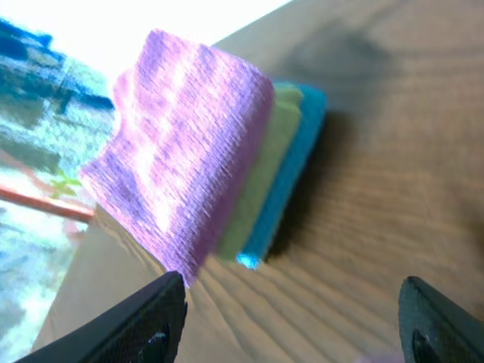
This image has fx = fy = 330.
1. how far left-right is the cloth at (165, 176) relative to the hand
Relative to the jaws, the side-to-side position of the cloth at (165, 176) is 7.3 centimetres to the left.
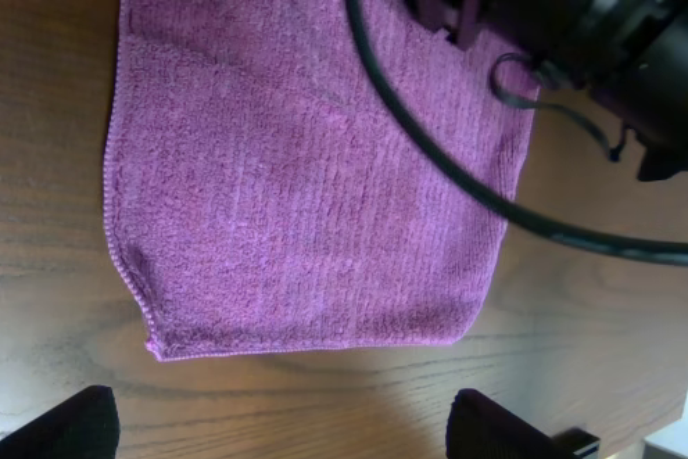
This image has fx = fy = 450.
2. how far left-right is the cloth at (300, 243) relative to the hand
Relative to the jaws, the side-to-side position of the cloth at (300, 243) is 1.3 centimetres to the right.
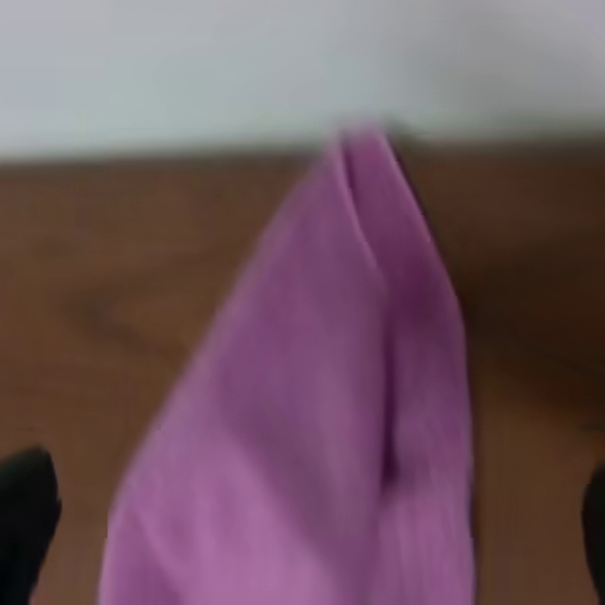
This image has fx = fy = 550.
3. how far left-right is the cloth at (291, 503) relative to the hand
Relative to the jaws, the side-to-side position of the cloth at (291, 503) is 1.3 centimetres to the left.
